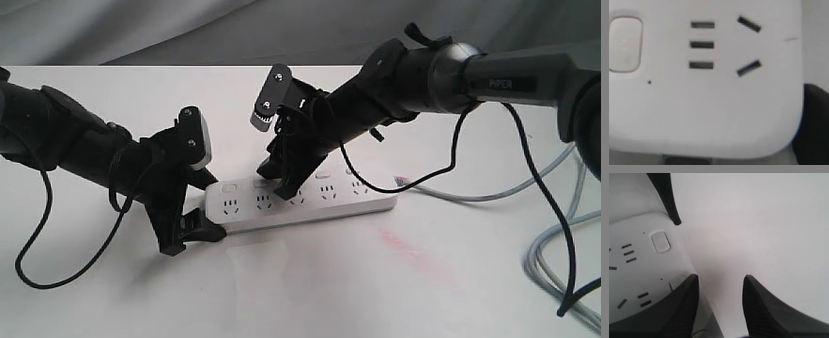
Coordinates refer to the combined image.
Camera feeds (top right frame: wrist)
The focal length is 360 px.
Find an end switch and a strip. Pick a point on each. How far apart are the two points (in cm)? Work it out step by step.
End switch: pixel (623, 43), depth ≈ 11.5 cm
Strip: pixel (692, 90), depth ≈ 10.8 cm
Gap in the image plane ≈ 2.6 cm
Depth gap = 11.5 − 10.8 = 0.7 cm
Distance = √(gap in the image plane² + depth gap²) = √(2.6² + 0.7²) = 2.7 cm
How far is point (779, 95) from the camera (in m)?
0.106
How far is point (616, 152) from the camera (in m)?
0.136
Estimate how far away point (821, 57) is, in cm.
13.8
